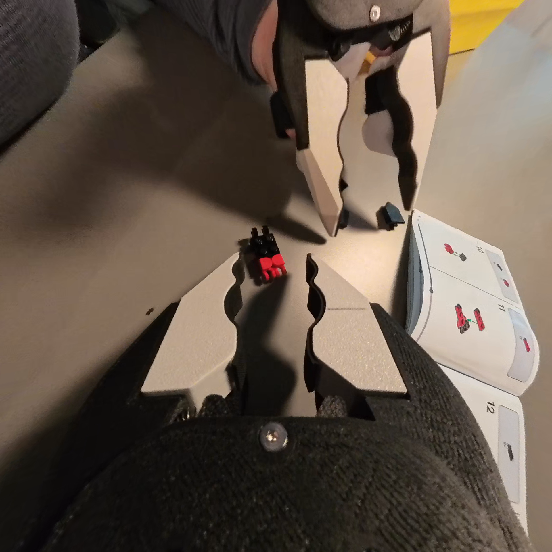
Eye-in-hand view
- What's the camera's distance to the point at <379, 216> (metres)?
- That's 0.205 metres.
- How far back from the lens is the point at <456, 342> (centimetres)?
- It's roughly 16.2 centimetres from the lens.
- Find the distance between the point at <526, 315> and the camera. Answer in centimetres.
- Depth: 20.7 centimetres.
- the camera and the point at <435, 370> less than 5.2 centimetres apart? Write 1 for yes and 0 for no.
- 0
